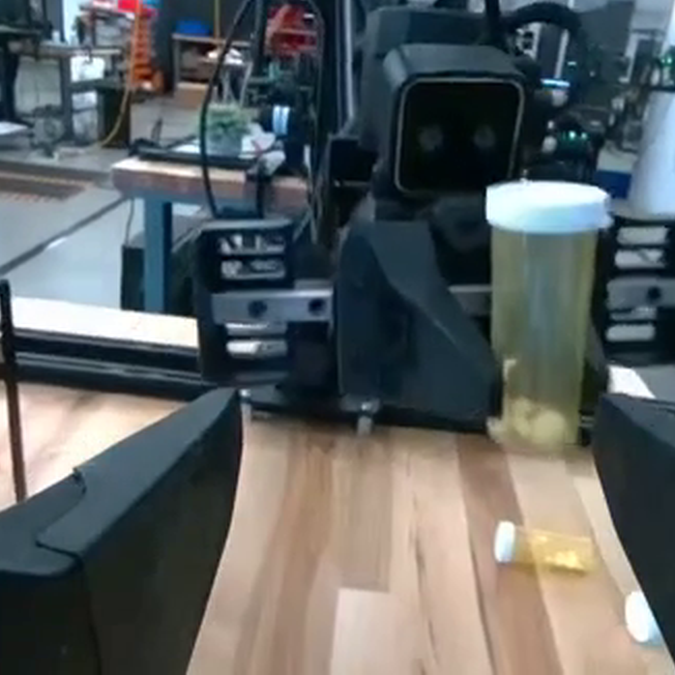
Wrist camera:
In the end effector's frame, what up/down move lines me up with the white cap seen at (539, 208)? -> 0.027 m up
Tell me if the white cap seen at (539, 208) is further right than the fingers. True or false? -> true
